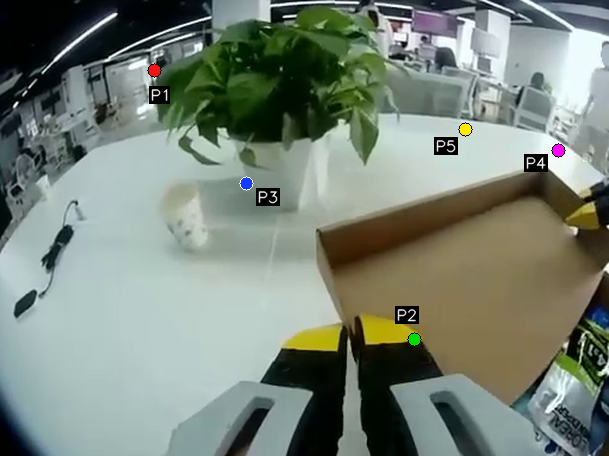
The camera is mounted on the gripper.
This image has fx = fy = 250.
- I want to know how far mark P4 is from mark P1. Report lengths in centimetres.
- 686.6 centimeters.
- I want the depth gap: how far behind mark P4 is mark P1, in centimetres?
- 374.8 centimeters.
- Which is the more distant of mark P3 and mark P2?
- Mark P3.
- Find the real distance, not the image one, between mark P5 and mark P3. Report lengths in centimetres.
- 75.2 centimeters.
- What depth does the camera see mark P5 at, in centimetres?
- 70.5 centimeters.
